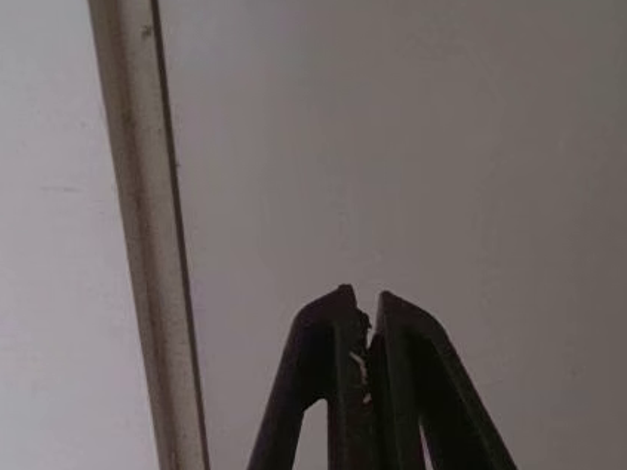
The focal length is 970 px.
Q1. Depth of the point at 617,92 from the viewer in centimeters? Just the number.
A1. 60.7

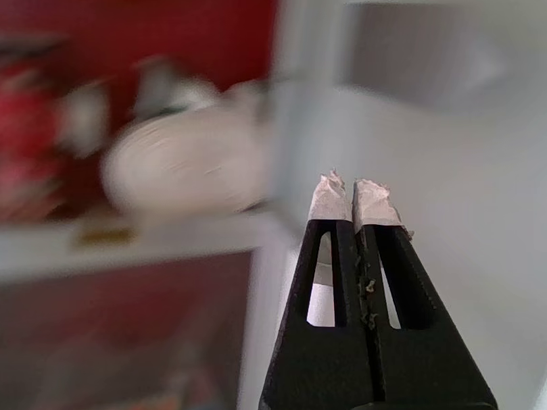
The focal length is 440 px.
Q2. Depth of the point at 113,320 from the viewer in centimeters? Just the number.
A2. 77.9

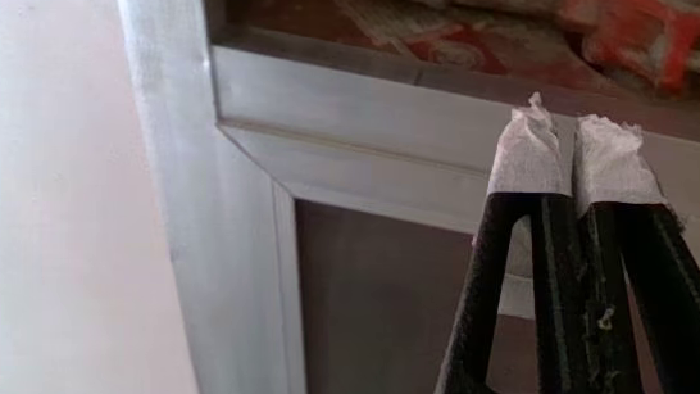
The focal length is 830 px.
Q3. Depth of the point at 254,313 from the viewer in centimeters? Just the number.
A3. 47.0

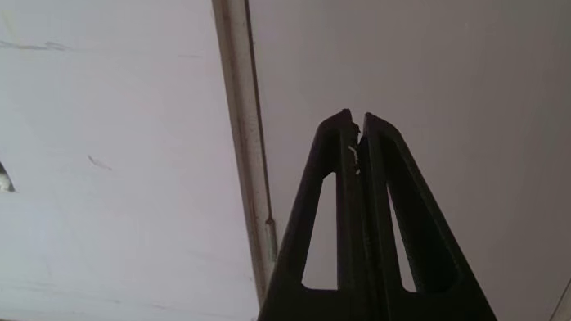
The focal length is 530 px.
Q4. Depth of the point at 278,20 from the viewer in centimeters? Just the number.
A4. 63.9

